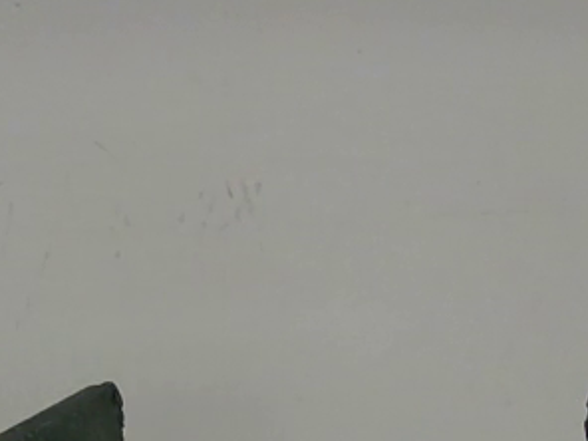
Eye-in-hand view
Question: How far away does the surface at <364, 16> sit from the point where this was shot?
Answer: 64 cm

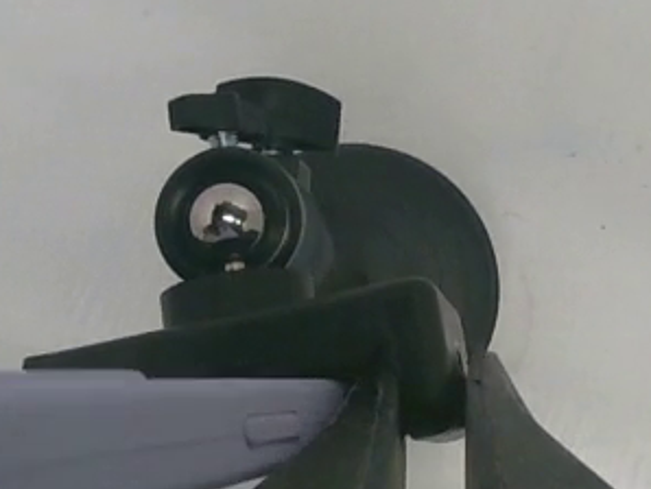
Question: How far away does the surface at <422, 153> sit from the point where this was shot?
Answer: 34 cm

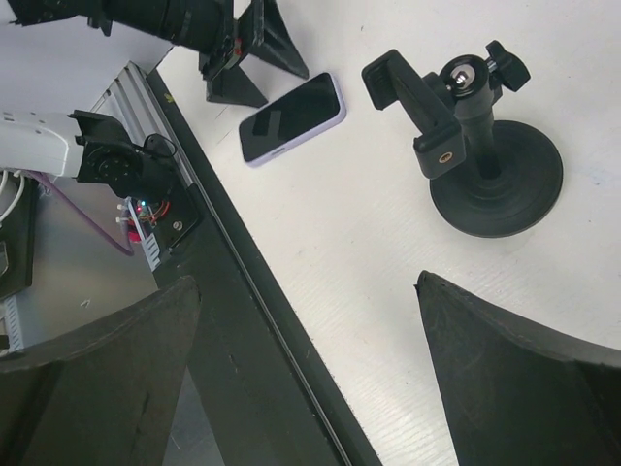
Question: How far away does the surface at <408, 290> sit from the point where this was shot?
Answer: 37 cm

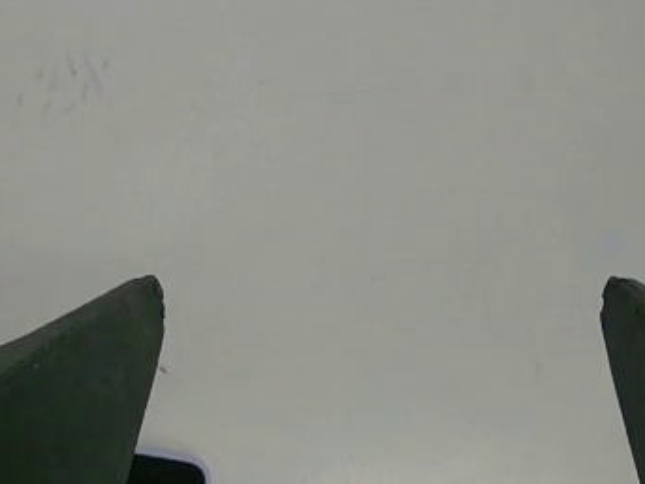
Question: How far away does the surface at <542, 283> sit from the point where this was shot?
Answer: 48 cm

